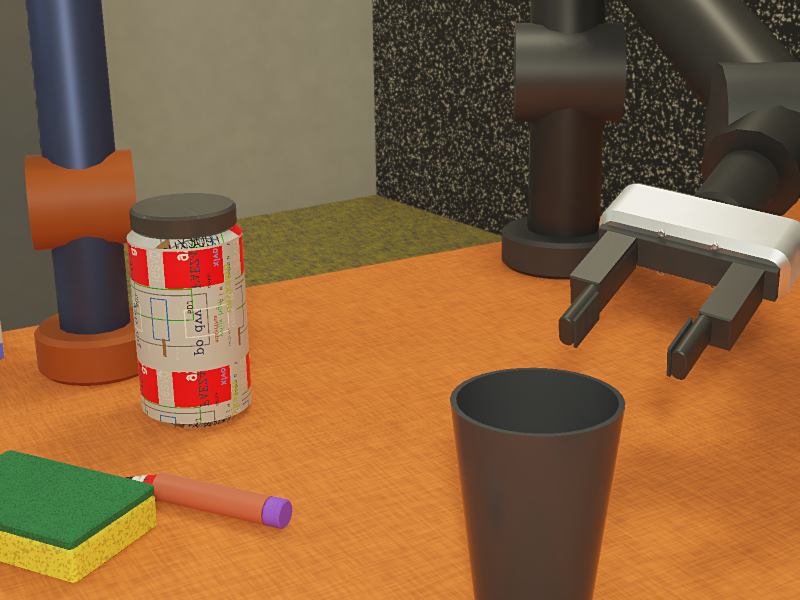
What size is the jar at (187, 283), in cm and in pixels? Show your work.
Real span ≈ 16.0 cm
Endpoints: (182, 193), (195, 427)
Span in the image = √((195 - 182)² + (427 - 193)²) = 234 px
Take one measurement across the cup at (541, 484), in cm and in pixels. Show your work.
Real span ≈ 7.1 cm
Endpoints: (460, 484), (611, 484)
Span in the image = 611 - 460 = 151 px
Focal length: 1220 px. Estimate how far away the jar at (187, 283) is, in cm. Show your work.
Distance from the camera = focal length · real span / span in the image = 1220 · 16.0 / 234 = 83.4 cm
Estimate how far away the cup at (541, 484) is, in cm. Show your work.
Distance from the camera = focal length · real span / span in the image = 1220 · 7.1 / 151 = 57.4 cm
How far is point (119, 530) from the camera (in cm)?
67.2
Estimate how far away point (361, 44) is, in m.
4.677
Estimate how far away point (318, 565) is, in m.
0.661
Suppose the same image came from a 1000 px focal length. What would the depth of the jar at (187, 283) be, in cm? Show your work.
Distance from the camera = focal length · real span / span in the image = 1000 · 16.0 / 234 = 68.4 cm
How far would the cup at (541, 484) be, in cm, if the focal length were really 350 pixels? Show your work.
Distance from the camera = focal length · real span / span in the image = 350 · 7.1 / 151 = 16.5 cm
